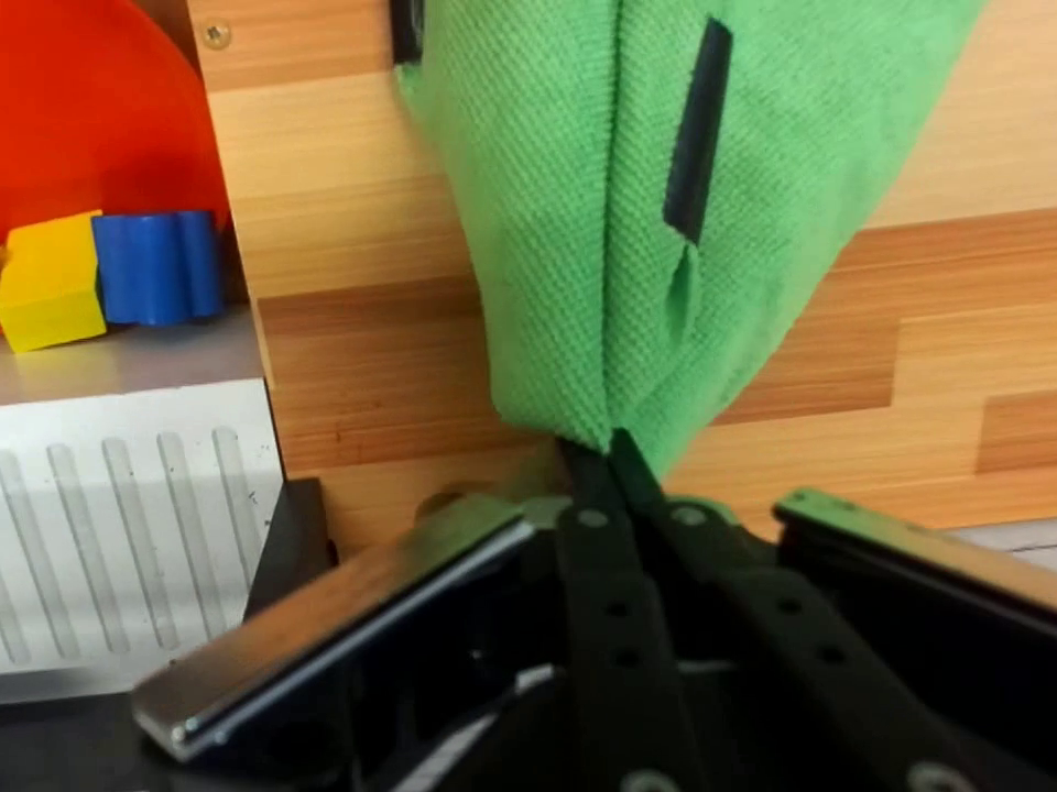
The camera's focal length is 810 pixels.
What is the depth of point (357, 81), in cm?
22.6
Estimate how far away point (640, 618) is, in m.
0.095
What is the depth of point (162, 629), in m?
0.295
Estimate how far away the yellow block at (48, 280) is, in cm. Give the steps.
Physical size ~ 4.9 cm
Edge pixels: (46, 222), (51, 345)
Size in pixels = sqrt((51 - 46)**2 + (345 - 222)**2) = 123 px
Distance from the camera = focal length * physical size / size in pixels = 810 * 4.9 / 123 = 32.3 cm
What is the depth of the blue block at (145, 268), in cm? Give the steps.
Physical size ~ 4.3 cm
Edge pixels: (99, 273), (219, 262)
Size in pixels = sqrt((219 - 99)**2 + (273 - 262)**2) = 121 px
Distance from the camera = focal length * physical size / size in pixels = 810 * 4.3 / 121 = 28.8 cm
